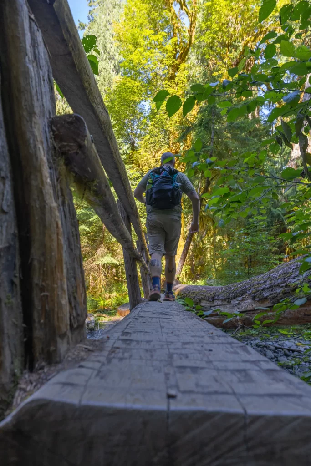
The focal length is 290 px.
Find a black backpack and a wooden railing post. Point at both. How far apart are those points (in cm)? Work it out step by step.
Black backpack: pixel (163, 188), depth ≈ 319.5 cm
Wooden railing post: pixel (130, 265), depth ≈ 353.7 cm
Gap across the image ≈ 95.1 cm
Depth gap = 353.7 - 319.5 = 34.2 cm
Distance = √(gap across the image² + depth gap²) = √(95.1² + 34.2²) = 101.1 cm
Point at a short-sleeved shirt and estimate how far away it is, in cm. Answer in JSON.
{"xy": [175, 209], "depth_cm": 334.9}
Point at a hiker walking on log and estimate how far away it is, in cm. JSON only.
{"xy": [166, 217], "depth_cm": 330.3}
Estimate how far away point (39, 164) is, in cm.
115.3
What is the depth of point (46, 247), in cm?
115.4
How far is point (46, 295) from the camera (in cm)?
115.0
